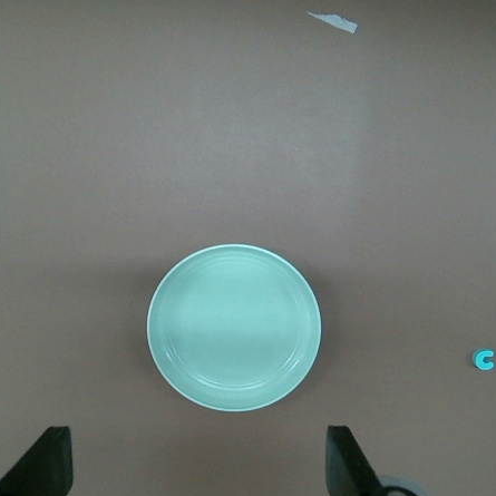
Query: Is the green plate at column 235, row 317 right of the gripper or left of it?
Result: right
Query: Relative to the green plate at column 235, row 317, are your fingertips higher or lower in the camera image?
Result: lower
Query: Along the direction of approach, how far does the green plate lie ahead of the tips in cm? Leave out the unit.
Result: 34.4
